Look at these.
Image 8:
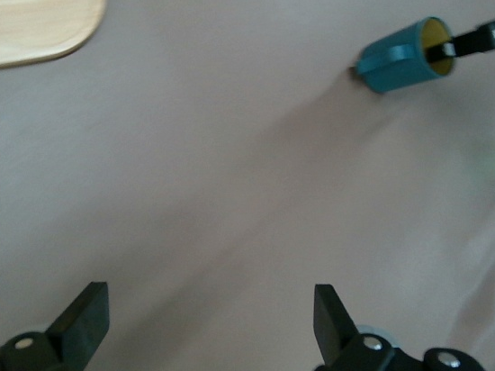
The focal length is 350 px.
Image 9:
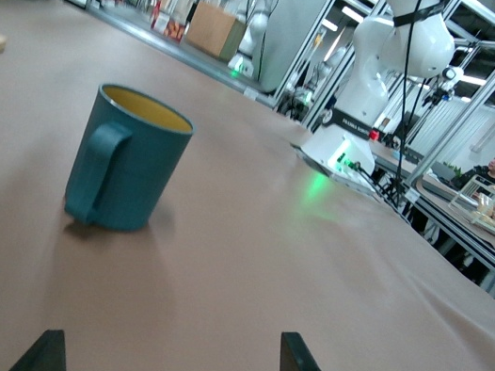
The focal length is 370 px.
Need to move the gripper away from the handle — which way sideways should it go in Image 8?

Left

